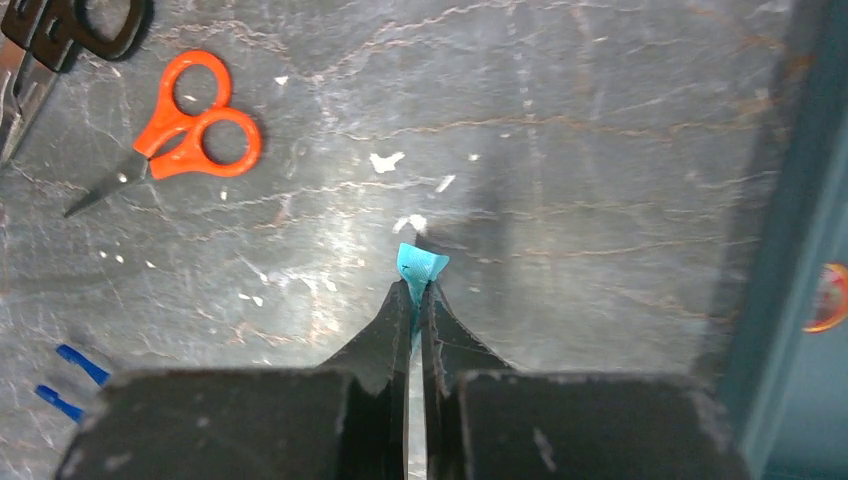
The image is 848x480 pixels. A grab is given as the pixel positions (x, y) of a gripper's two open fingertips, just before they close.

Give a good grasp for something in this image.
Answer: [[72, 375], [105, 340]]

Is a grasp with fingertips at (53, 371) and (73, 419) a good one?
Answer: No

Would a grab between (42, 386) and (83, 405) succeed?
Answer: No

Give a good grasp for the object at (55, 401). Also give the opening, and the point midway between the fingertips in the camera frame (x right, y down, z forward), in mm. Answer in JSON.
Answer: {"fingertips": [[47, 411], [80, 378]], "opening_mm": 26, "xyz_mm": [-161, 69, 192]}

